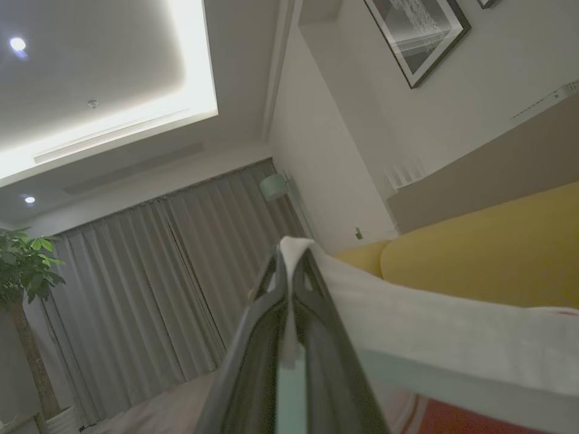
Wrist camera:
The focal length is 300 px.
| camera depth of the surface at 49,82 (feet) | 6.3 |
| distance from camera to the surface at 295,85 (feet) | 7.6 |
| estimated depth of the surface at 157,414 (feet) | 7.9 |
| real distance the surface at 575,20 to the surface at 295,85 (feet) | 5.6 |
